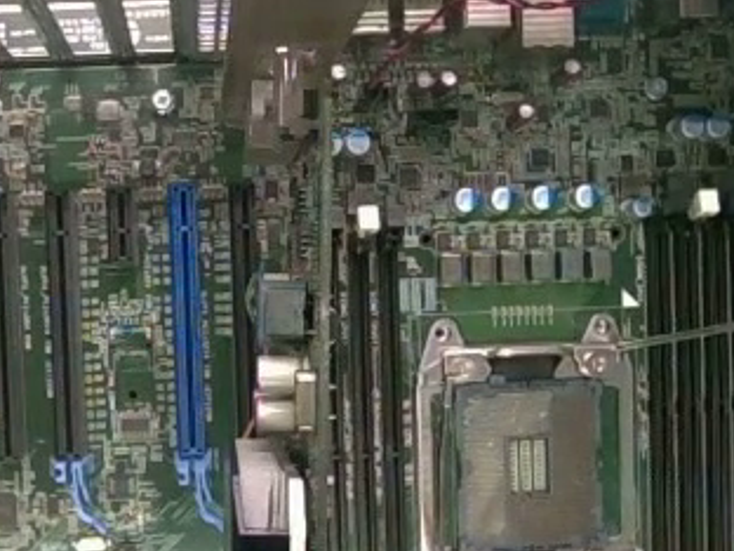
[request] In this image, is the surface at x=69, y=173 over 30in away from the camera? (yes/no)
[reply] no
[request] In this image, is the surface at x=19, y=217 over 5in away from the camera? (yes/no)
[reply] yes
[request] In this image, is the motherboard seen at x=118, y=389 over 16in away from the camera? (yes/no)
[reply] no
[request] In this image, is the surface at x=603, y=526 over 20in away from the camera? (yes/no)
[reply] no
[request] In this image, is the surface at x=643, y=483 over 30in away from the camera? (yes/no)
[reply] no
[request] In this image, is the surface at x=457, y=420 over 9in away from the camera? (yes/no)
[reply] yes
